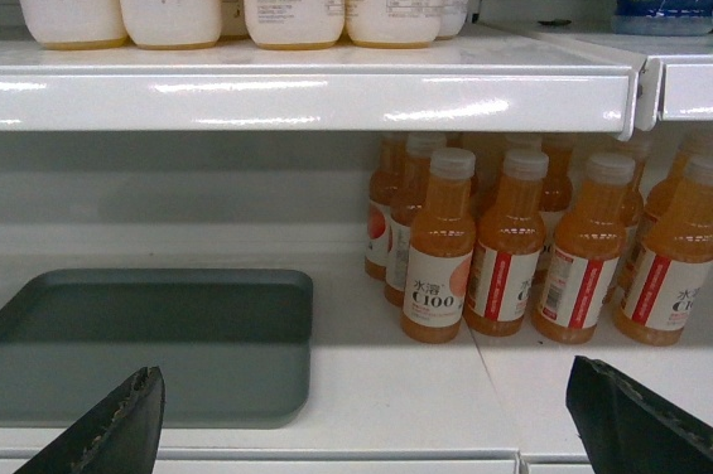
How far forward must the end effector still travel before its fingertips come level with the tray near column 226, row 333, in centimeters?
34.8 cm
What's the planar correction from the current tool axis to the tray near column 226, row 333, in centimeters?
11.1 cm left, 25.8 cm down
